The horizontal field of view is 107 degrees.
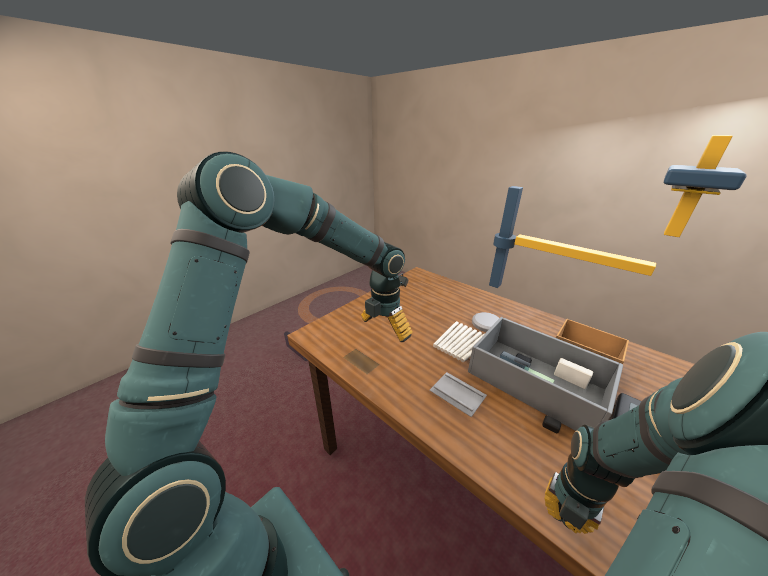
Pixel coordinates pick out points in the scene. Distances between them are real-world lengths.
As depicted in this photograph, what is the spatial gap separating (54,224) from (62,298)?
428 mm

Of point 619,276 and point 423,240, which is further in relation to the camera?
point 423,240

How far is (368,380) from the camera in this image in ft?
2.988

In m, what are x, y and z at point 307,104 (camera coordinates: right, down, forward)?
(-0.629, -1.509, 2.332)

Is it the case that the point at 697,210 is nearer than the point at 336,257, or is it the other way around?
the point at 697,210

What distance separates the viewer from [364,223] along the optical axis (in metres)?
3.267

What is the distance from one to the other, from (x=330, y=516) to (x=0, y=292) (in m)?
2.016

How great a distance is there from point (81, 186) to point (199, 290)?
1.977 m

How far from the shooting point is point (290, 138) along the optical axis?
231.9 cm

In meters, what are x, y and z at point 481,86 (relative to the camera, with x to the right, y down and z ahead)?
(0.724, -1.497, 2.107)

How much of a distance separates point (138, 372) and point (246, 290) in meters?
2.362

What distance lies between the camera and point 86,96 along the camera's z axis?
1468 mm

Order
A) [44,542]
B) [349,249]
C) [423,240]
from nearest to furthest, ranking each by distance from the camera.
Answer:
[349,249], [44,542], [423,240]

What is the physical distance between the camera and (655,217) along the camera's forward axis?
173.4 centimetres

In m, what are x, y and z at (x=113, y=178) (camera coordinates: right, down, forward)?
(-1.563, -0.633, 1.638)

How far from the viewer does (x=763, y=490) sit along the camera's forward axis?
0.460ft

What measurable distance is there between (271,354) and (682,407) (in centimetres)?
222.9

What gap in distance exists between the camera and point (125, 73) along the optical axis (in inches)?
60.69

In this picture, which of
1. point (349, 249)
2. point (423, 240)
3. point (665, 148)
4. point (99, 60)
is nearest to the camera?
point (349, 249)

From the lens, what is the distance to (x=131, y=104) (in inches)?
62.82

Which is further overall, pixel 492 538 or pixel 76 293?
pixel 76 293

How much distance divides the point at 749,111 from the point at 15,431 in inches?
164.53

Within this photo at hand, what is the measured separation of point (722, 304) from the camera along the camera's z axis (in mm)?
1677
